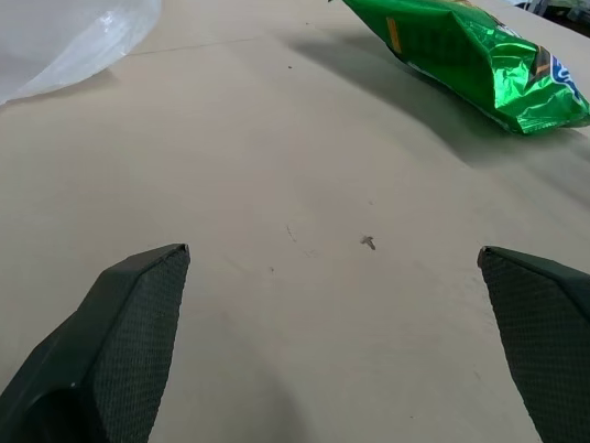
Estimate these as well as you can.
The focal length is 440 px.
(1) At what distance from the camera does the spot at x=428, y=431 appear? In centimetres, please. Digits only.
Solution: 12.3
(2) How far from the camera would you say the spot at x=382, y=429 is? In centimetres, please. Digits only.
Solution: 12.3
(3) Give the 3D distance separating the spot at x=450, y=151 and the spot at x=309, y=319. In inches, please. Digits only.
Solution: 6.3
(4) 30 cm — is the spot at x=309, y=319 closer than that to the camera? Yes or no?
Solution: Yes
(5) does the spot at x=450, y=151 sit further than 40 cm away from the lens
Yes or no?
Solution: No
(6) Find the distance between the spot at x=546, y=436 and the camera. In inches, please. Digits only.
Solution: 3.0
